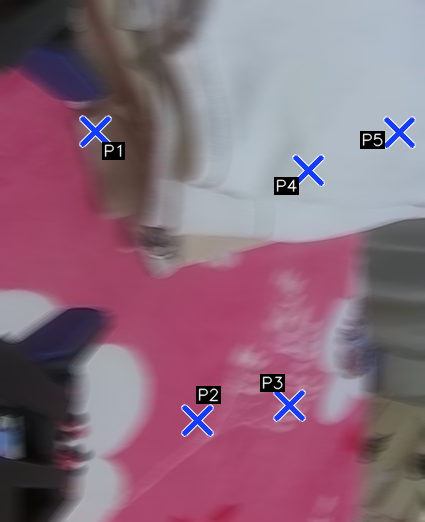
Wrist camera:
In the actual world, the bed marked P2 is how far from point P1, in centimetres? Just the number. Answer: 27.6
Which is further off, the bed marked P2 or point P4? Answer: bed marked P2
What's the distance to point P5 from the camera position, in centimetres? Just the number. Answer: 30.3
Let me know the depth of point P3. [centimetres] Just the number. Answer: 51.3
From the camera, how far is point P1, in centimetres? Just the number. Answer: 28.3
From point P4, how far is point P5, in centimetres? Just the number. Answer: 10.2
